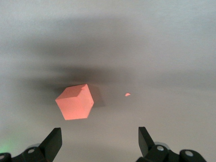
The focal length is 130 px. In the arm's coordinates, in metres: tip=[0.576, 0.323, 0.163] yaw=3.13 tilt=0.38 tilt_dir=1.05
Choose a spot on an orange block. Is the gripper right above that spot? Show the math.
Orange block: at (74, 102)
Going straight down, the gripper lands at: (117, 76)
Offset right in the image ~ -0.079 m
Offset up in the image ~ -0.032 m
Image right, in the arm's axes = (cos(yaw), sin(yaw)) = (cos(3.13), sin(3.13)) = (-1.000, 0.012)
Image up, in the arm's axes = (-sin(yaw), cos(yaw)) = (-0.012, -1.000)
Move = offset right * image right + offset up * image up = -0.079 * (-1.000, 0.012) + (-0.032) * (-0.012, -1.000) = (0.079, 0.031) m
New position = tip + move = (0.576, 0.323) + (0.079, 0.031) = (0.655, 0.354) m
Distance to move = sqrt(0.079**2 + 0.031**2) = 0.085 m
Lined up (within 0.02 m)? 0.085 >= 0.02, so no
